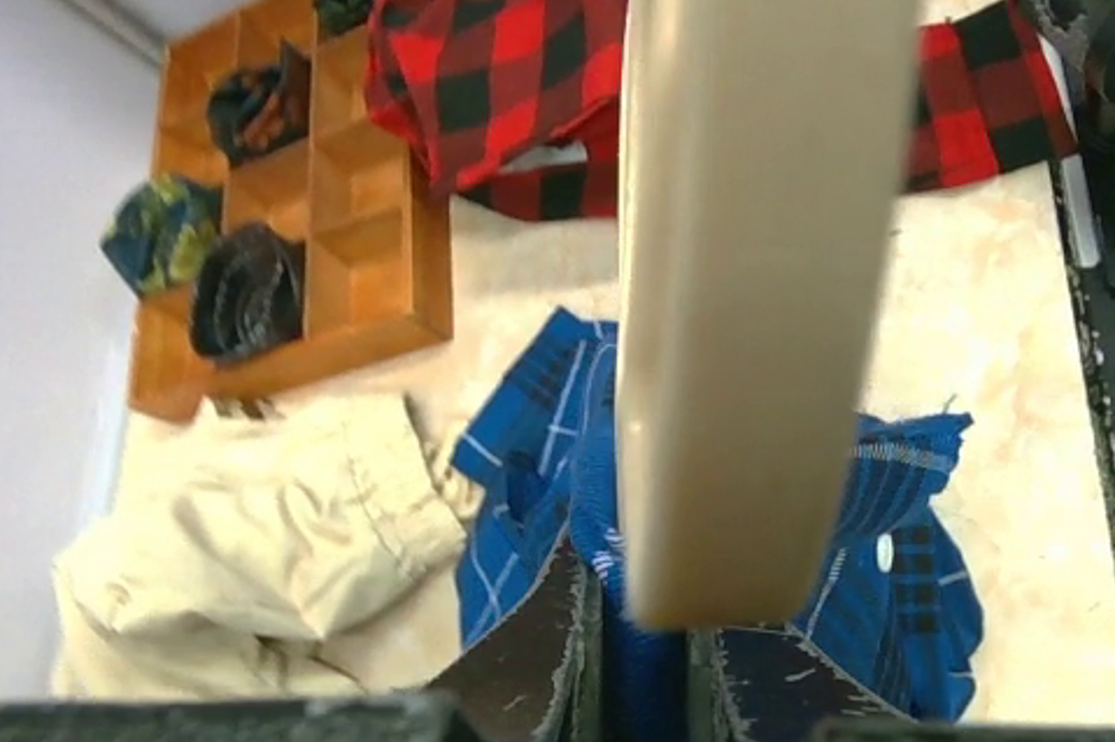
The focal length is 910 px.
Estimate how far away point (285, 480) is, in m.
0.570
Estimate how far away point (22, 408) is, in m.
0.704
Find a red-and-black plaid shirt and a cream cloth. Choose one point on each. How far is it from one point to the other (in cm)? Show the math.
Red-and-black plaid shirt: pixel (499, 31), depth ~ 54.7 cm
Cream cloth: pixel (250, 571), depth ~ 53.1 cm
Gap in the image plane ~ 35.4 cm
Depth gap = 54.7 - 53.1 = 1.6 cm
Distance = sqrt(gap in the image plane**2 + depth gap**2) = sqrt(35.4**2 + 1.6**2) = 35.4 cm
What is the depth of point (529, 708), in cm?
7.6
